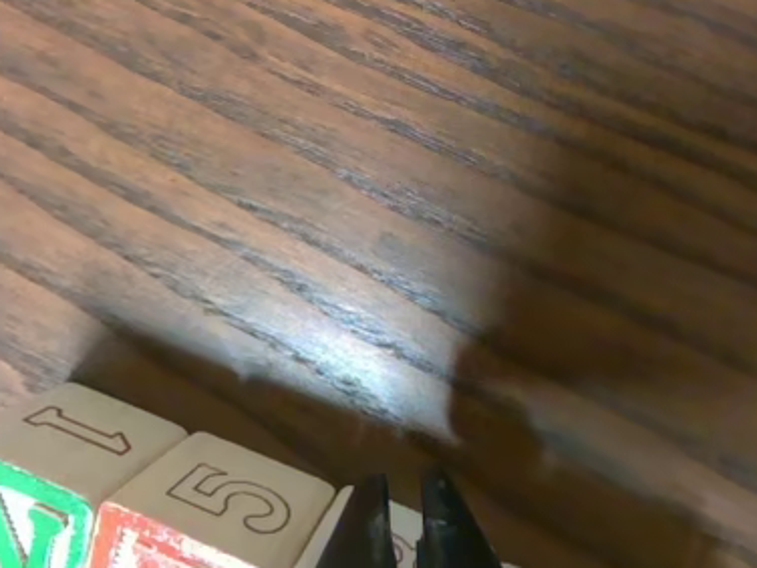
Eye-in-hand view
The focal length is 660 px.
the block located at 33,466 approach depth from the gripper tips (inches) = 0.4
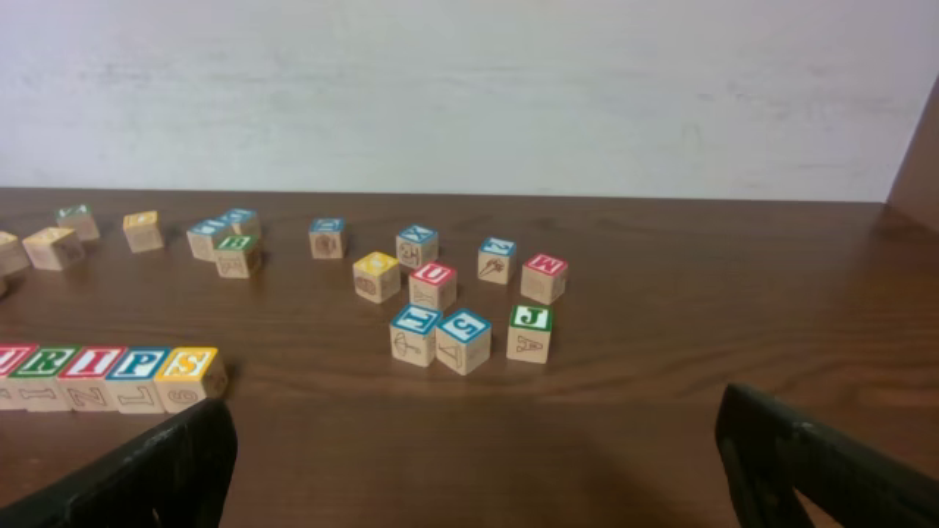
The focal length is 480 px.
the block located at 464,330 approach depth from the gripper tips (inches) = 8.5
